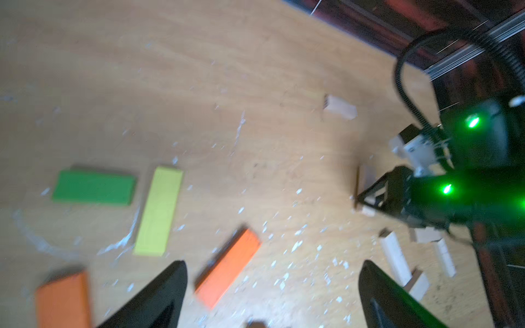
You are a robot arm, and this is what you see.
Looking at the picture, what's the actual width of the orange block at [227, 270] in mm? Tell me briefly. That'd be about 31 millimetres.
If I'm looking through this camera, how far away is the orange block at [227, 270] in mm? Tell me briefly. Estimated at 226 millimetres.
